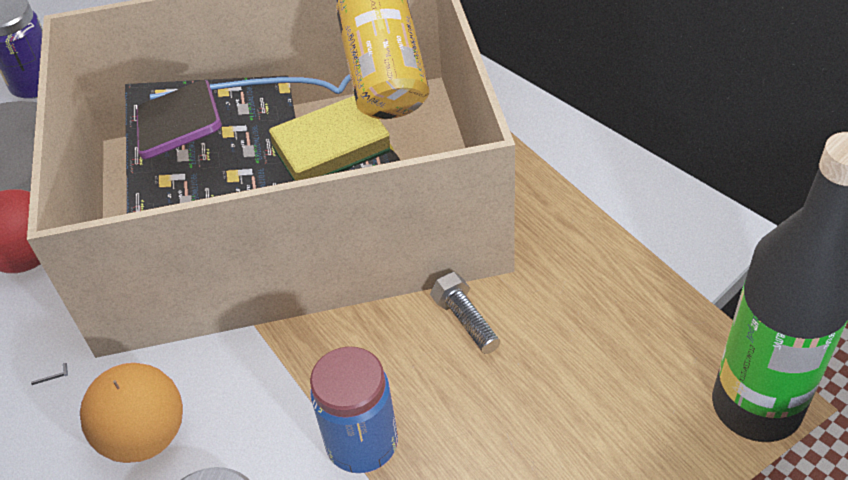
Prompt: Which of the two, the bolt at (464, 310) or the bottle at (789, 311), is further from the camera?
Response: The bolt

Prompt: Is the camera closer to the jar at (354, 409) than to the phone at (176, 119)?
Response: Yep

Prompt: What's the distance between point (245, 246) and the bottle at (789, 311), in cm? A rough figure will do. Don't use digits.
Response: Forty-four centimetres

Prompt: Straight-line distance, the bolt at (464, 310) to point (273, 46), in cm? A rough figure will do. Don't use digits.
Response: Thirty-seven centimetres

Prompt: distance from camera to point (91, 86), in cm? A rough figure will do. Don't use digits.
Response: One hundred four centimetres

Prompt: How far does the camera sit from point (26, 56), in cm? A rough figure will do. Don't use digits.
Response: One hundred eleven centimetres

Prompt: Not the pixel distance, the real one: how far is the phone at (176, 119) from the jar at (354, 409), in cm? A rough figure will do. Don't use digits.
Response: Thirty-four centimetres

